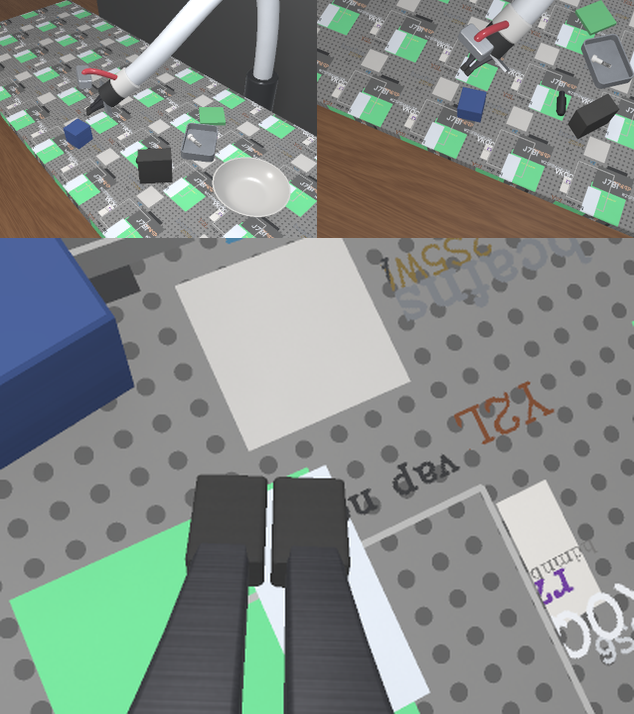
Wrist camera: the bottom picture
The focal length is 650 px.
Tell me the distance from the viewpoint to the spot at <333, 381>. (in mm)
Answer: 146 mm
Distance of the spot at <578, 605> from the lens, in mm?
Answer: 153 mm
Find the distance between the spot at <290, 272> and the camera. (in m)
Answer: 0.147 m
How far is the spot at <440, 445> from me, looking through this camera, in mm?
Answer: 150 mm
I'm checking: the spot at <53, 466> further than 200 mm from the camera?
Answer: no
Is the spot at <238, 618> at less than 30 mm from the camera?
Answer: no
